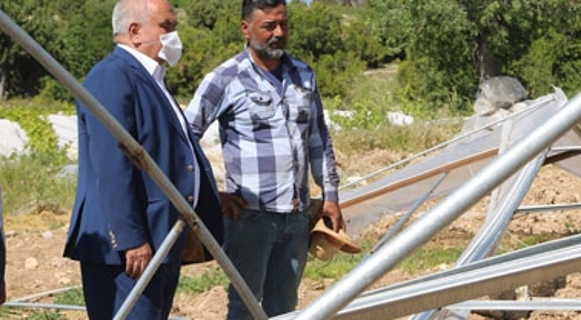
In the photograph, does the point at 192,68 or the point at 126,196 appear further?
the point at 192,68

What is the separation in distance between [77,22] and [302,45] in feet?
30.5

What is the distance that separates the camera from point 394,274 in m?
6.38

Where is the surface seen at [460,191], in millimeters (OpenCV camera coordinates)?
(224, 42, 1423)

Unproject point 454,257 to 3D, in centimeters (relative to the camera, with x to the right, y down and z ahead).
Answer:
(104, 62, 685)

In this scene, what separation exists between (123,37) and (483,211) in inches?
229

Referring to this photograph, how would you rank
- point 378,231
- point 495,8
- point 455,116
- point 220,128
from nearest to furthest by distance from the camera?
1. point 220,128
2. point 378,231
3. point 455,116
4. point 495,8

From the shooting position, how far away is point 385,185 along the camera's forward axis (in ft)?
19.3

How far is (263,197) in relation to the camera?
381 cm

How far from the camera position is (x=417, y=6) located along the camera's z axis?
24.5 metres

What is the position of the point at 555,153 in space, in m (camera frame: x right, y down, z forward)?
(1.43, -0.04, 5.76)

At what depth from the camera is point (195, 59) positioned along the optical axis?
34.7 m

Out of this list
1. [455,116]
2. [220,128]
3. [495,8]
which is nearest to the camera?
[220,128]

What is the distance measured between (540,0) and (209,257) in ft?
71.5

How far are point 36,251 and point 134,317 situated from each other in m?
4.99

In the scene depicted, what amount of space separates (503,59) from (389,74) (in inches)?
466

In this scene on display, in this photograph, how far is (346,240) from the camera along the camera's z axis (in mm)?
4004

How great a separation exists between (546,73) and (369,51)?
55.7 feet

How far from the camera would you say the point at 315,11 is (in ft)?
124

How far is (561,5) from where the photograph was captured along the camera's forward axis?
2433 cm

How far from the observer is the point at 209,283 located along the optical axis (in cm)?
636

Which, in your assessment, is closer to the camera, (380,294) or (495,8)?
(380,294)

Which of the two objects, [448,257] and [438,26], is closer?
[448,257]
